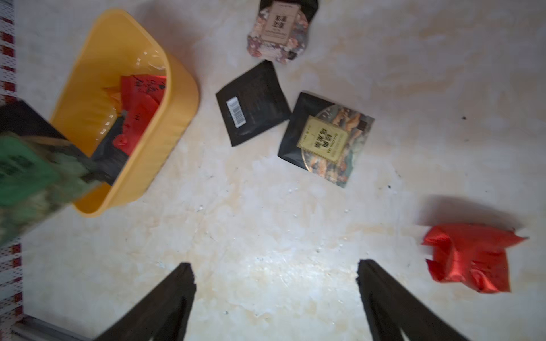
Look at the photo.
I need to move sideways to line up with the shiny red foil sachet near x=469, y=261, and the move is 15.7 centimetres right.
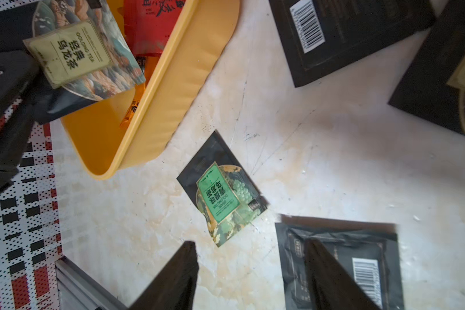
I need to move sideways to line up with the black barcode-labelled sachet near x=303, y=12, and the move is 4.2 centimetres right.
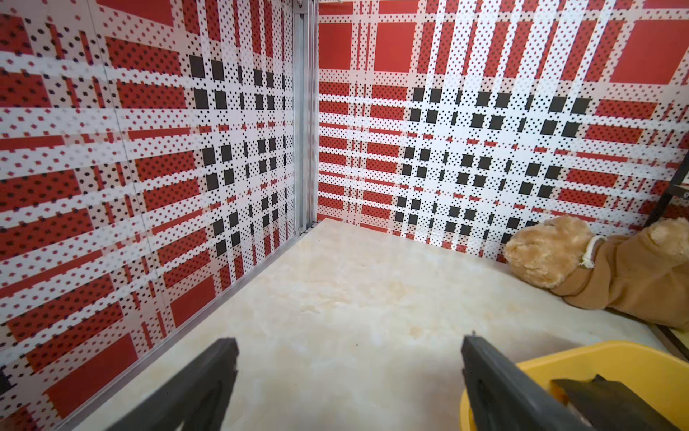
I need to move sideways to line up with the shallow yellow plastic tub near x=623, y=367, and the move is 27.0 centimetres right.
